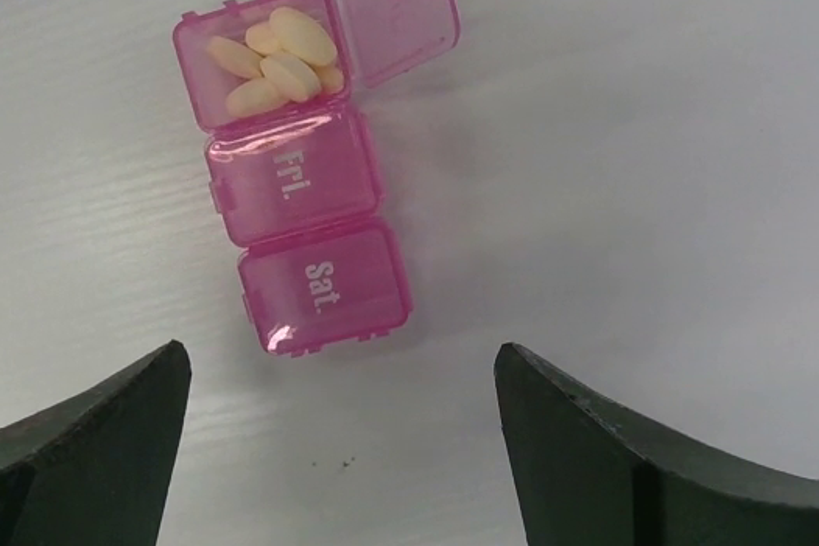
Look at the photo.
Question: Before I do anything, I need to know how wide the lid at pixel [324, 288] is. Measure in millimeters. Return JSON.
Answer: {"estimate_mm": 27}

Question: Compute the depth of the lid at pixel [324, 288] in camera coordinates. Measure in millimeters. Return JSON.
Answer: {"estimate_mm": 151}

Question: Give the depth of the pink translucent pill box at pixel [293, 171] relative to the camera. Measure in millimeters. Return JSON.
Answer: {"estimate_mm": 146}

Question: What length does the lid at pixel [324, 288] have in millimeters? Return JSON.
Answer: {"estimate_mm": 39}

